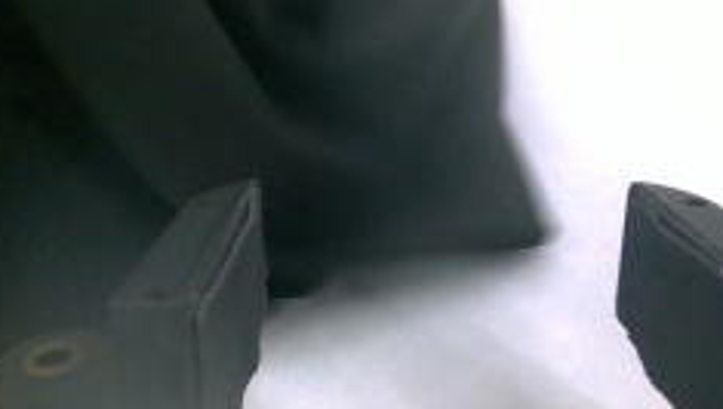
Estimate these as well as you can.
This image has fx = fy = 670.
The camera sees the surface at (78, 382) at a depth of 6.4 cm.
The camera is separated from the surface at (379, 250) by 14.5 cm.
The surface at (272, 192) lies at a distance from the surface at (379, 250) of about 2.7 cm.
